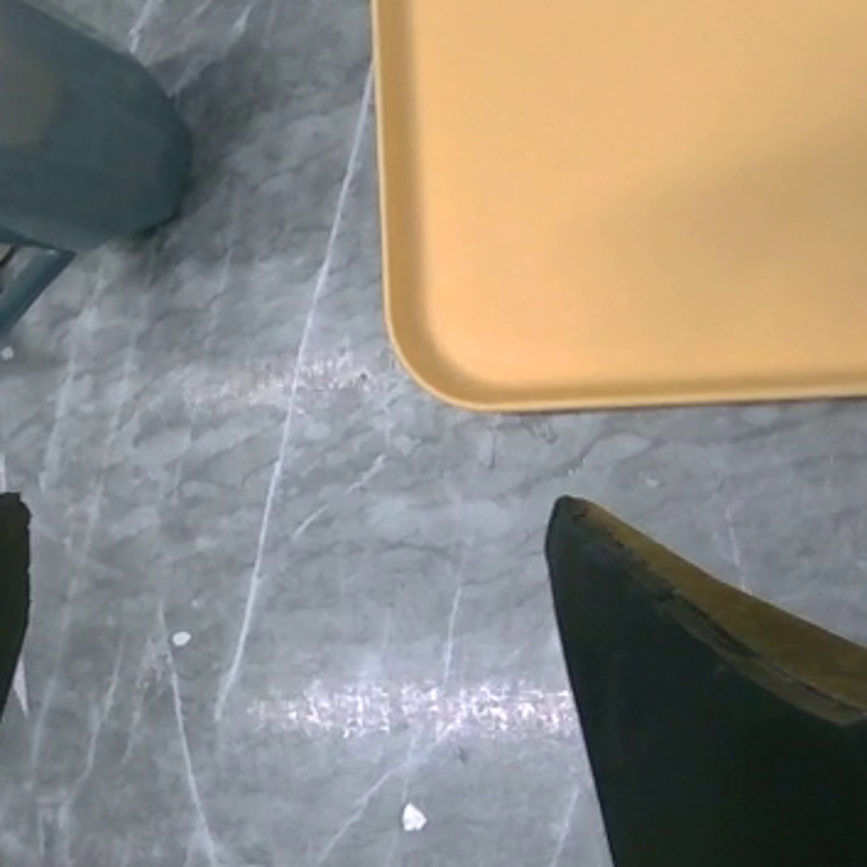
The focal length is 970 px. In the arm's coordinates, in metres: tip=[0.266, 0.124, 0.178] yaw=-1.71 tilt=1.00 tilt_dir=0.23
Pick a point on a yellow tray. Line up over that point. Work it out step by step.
Yellow tray: pixel (735, 82)
Where the gripper would land: (576, 475)
Error right in the picture ≈ 0.048 m
Error up in the picture ≈ 0.114 m
Picture right, in the arm's axes = (cos(yaw), sin(yaw)) = (cos(-1.71), sin(-1.71)) = (-0.139, -0.990)
Picture up, in the arm's axes = (-sin(yaw), cos(yaw)) = (0.990, -0.139)
Move = error right · picture right + error up · picture up = 0.048 · (-0.139, -0.990) + 0.114 · (0.990, -0.139) = (0.106, -0.063) m
Target = tip + move = (0.266, 0.124) + (0.106, -0.063) = (0.372, 0.061) m
Distance to move = √(0.106² + (-0.063)²) = 0.123 m
Lined up already (within 0.02 m)? 0.123 ≥ 0.02, so no
